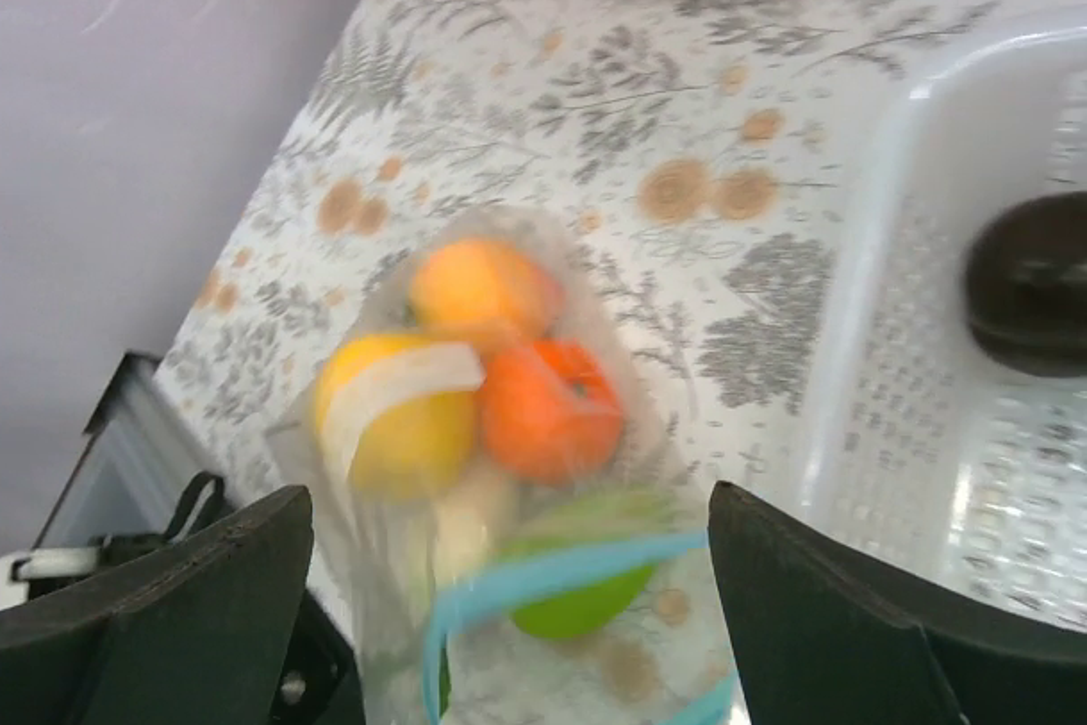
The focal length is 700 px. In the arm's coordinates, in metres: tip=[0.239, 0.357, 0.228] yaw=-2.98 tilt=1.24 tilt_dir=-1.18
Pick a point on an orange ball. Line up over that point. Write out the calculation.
Orange ball: pixel (548, 404)
Where the gripper would land: (769, 569)
Error right in the image: about -0.075 m
Error up in the image: about 0.074 m
Image right, in the arm's axes = (cos(yaw), sin(yaw)) = (cos(-2.98), sin(-2.98)) = (-0.987, -0.161)
Image up, in the arm's axes = (-sin(yaw), cos(yaw)) = (0.161, -0.987)
Move = error right * image right + error up * image up = -0.075 * (-0.987, -0.161) + 0.074 * (0.161, -0.987) = (0.086, -0.061) m
Target = tip + move = (0.239, 0.357) + (0.086, -0.061) = (0.325, 0.296) m
Distance to move = sqrt(0.086^2 + (-0.061)^2) = 0.105 m
Lined up already (within 0.02 m)? 0.105 >= 0.02, so no
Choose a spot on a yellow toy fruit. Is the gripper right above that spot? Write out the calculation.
Yellow toy fruit: pixel (414, 440)
Where the gripper would land: (769, 569)
Error right in the image: about -0.124 m
Error up in the image: about 0.057 m
Image right, in the arm's axes = (cos(yaw), sin(yaw)) = (cos(-2.98), sin(-2.98)) = (-0.987, -0.161)
Image up, in the arm's axes = (-sin(yaw), cos(yaw)) = (0.161, -0.987)
Move = error right * image right + error up * image up = -0.124 * (-0.987, -0.161) + 0.057 * (0.161, -0.987) = (0.132, -0.036) m
Target = tip + move = (0.239, 0.357) + (0.132, -0.036) = (0.371, 0.321) m
Distance to move = sqrt(0.132^2 + (-0.036)^2) = 0.137 m
Lined up (within 0.02 m)? 0.137 >= 0.02, so no
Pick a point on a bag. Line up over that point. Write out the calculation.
Bag: pixel (431, 490)
Where the gripper would land: (769, 569)
Error right in the image: about -0.122 m
Error up in the image: about 0.035 m
Image right, in the arm's axes = (cos(yaw), sin(yaw)) = (cos(-2.98), sin(-2.98)) = (-0.987, -0.161)
Image up, in the arm's axes = (-sin(yaw), cos(yaw)) = (0.161, -0.987)
Move = error right * image right + error up * image up = -0.122 * (-0.987, -0.161) + 0.035 * (0.161, -0.987) = (0.126, -0.015) m
Target = tip + move = (0.239, 0.357) + (0.126, -0.015) = (0.365, 0.342) m
Distance to move = sqrt(0.126^2 + (-0.015)^2) = 0.127 m
Lined up already (within 0.02 m)? 0.127 >= 0.02, so no
